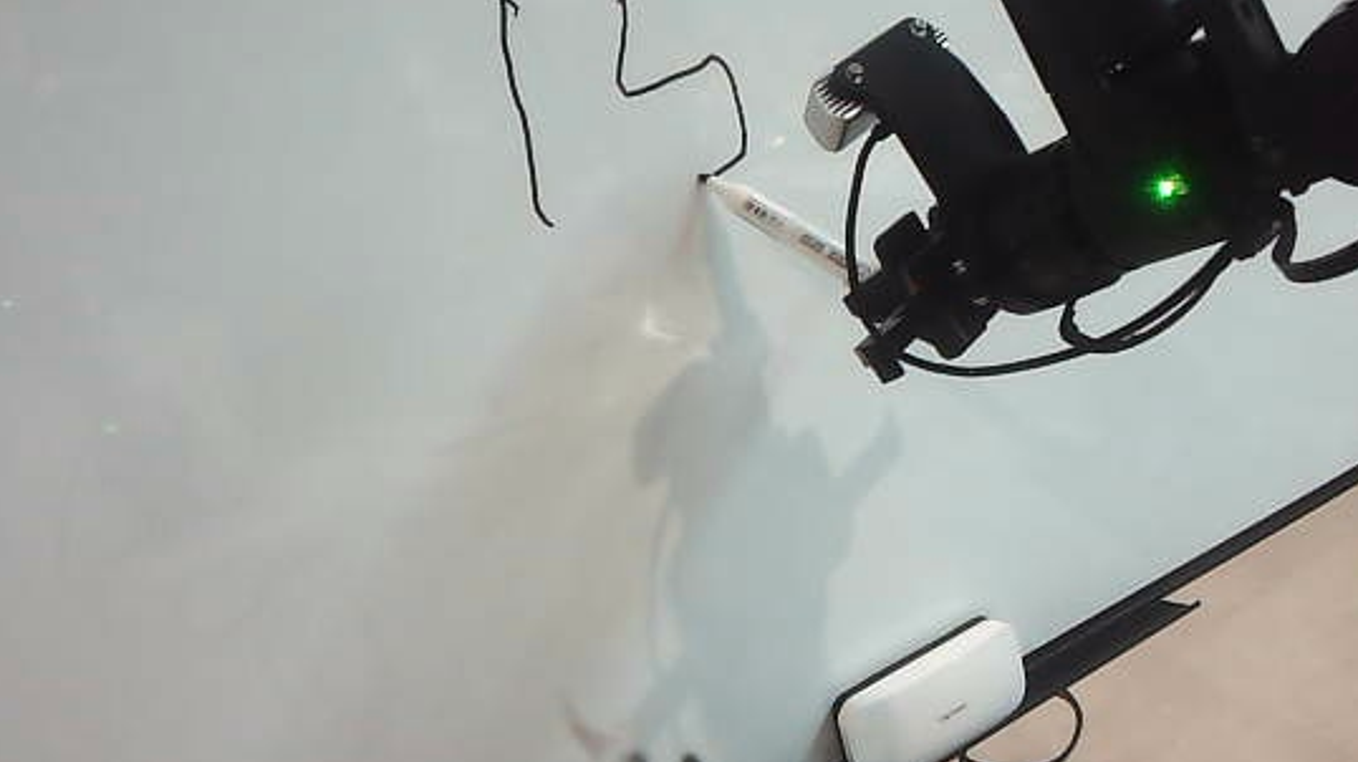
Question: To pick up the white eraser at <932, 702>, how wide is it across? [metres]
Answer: 0.065 metres

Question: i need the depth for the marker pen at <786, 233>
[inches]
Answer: 23.7 inches

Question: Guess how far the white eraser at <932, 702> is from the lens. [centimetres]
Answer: 68.7 centimetres

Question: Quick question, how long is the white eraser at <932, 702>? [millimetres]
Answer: 128 millimetres

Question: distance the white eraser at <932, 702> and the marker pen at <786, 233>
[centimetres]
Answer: 30.0 centimetres

